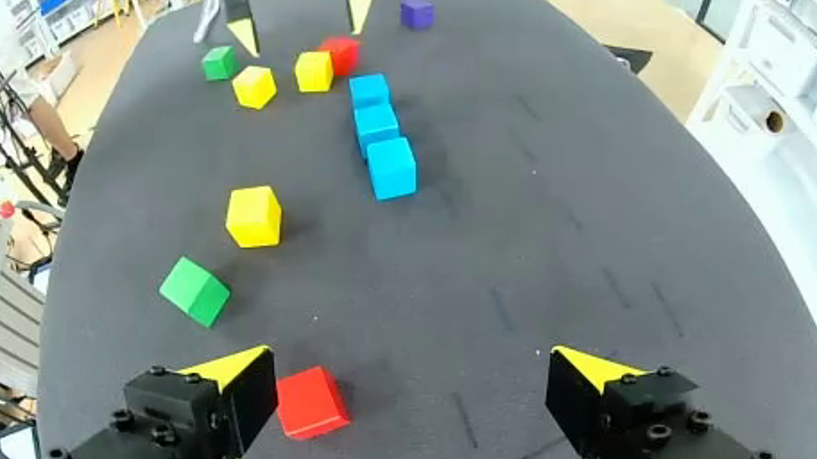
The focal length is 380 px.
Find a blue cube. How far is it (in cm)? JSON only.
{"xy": [391, 162], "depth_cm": 25.8}
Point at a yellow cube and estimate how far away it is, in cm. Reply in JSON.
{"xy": [253, 210], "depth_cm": 23.3}
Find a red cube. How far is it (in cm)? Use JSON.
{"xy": [312, 411], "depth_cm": 16.3}
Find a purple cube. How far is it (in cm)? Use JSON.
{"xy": [416, 9], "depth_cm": 41.1}
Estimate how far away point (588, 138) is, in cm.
32.1
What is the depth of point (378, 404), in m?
0.194
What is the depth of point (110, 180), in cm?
29.1
